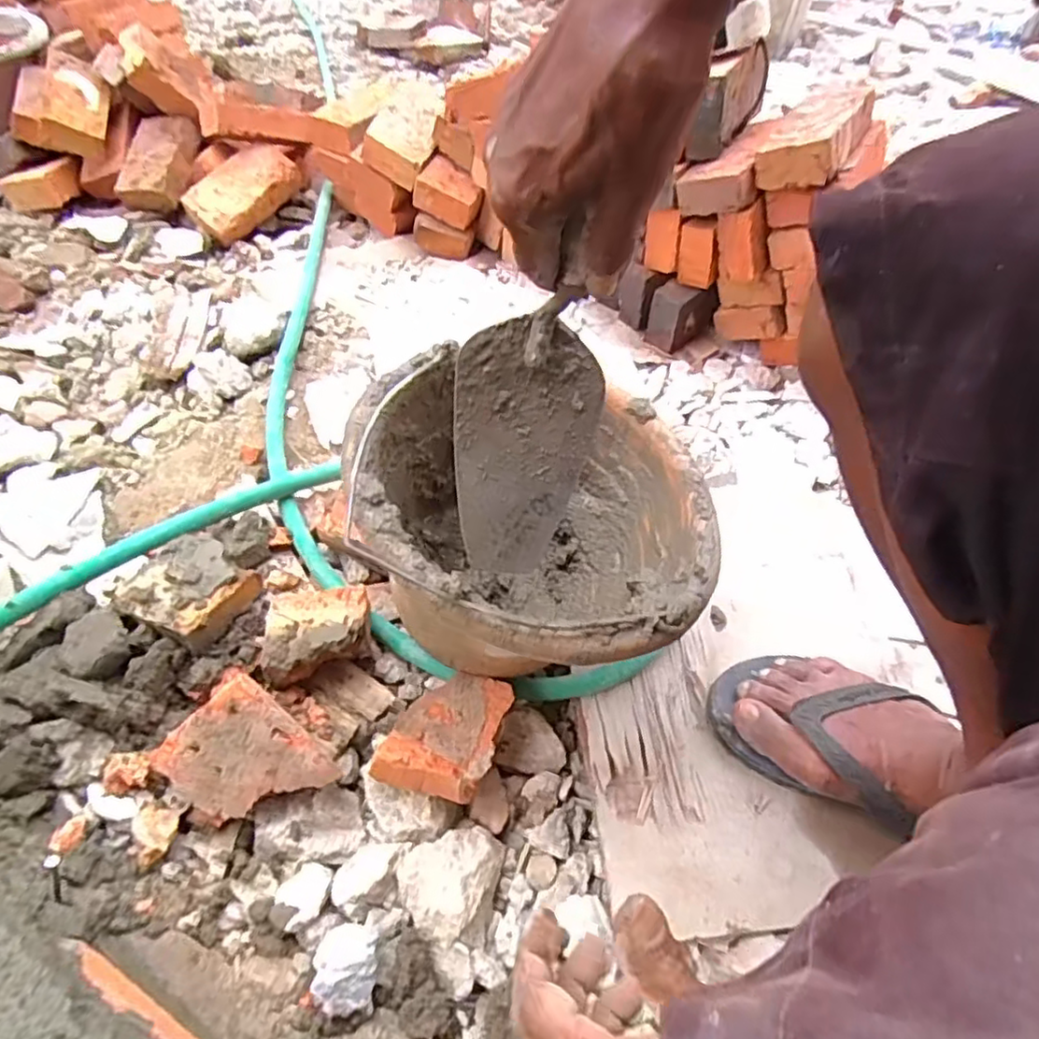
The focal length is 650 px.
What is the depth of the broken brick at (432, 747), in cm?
48.0
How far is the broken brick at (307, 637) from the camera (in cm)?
52.4
